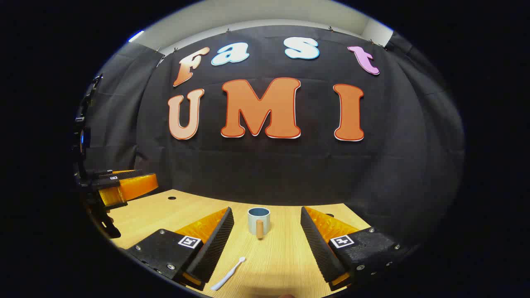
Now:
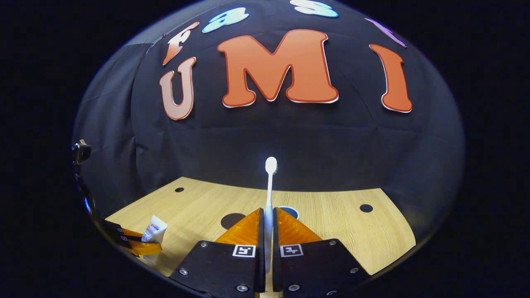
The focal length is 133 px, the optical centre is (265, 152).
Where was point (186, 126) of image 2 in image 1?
[186, 145]
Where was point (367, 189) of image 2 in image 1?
[331, 204]
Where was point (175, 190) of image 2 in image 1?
[168, 198]
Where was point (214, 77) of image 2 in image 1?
[216, 111]
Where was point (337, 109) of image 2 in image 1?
[300, 141]
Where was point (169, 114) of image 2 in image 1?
[172, 133]
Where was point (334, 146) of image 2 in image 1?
[298, 168]
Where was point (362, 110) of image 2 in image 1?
[320, 142]
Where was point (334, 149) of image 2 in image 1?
[298, 170]
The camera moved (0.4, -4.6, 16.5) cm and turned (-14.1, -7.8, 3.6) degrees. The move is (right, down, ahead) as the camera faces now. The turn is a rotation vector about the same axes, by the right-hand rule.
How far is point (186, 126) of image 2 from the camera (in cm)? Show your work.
Match in image 1: (186, 145)
Lens distortion: too large to triangulate
Depth: about 51.4 cm
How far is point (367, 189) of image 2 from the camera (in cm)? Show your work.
Match in image 1: (331, 204)
Lens distortion: too large to triangulate
Depth: about 41.5 cm
